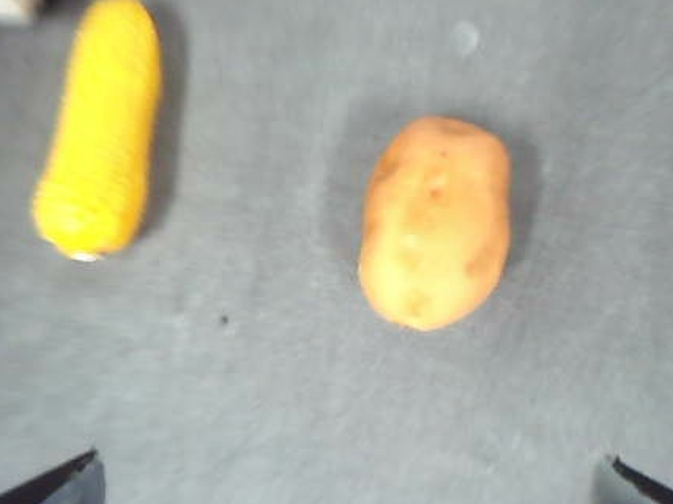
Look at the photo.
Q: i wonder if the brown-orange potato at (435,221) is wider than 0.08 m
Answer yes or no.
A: No.
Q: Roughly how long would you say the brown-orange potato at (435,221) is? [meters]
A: 0.090 m.
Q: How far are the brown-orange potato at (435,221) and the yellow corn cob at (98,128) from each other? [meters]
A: 0.165 m.
